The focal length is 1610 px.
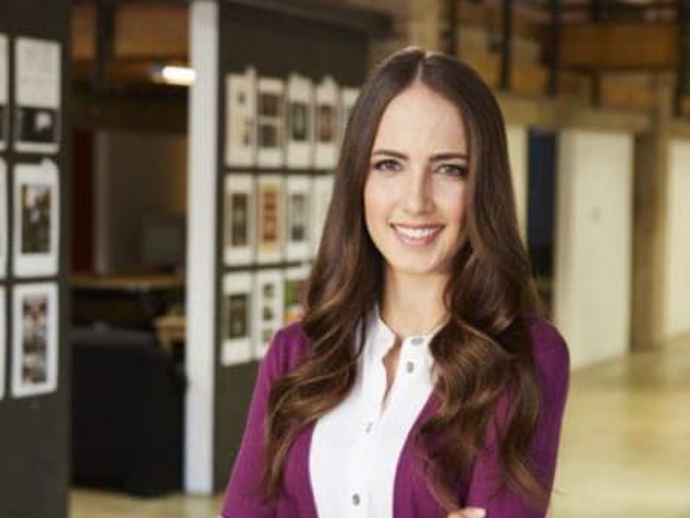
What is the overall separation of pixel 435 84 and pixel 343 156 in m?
0.17

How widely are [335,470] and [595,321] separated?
13.8m

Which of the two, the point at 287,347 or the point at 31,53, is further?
the point at 31,53

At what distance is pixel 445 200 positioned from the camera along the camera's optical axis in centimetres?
212

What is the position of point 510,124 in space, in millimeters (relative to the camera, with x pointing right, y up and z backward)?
(1353, 1098, -13207)

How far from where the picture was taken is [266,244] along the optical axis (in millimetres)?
9369

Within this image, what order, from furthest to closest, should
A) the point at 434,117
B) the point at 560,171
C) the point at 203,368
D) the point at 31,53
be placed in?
the point at 560,171 → the point at 203,368 → the point at 31,53 → the point at 434,117

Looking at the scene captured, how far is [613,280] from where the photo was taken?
1638 centimetres

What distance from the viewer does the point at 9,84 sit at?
7.06 m

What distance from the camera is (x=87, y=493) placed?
889 centimetres

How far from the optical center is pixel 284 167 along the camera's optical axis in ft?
31.1

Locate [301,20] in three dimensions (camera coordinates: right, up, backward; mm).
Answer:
(-260, 1413, -9555)

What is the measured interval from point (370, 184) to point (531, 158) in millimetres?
12184

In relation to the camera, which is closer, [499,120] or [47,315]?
[499,120]

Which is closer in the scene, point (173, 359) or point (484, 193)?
point (484, 193)

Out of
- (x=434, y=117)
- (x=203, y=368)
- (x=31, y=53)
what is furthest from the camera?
(x=203, y=368)

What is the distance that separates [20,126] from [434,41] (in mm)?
4326

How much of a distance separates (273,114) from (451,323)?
7224mm

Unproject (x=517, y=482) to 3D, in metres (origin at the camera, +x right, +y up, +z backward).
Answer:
(0.22, -0.28, -2.04)

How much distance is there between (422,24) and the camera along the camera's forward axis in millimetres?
10727

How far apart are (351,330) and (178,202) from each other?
1610 cm

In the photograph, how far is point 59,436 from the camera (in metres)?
7.46

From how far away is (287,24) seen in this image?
941 centimetres
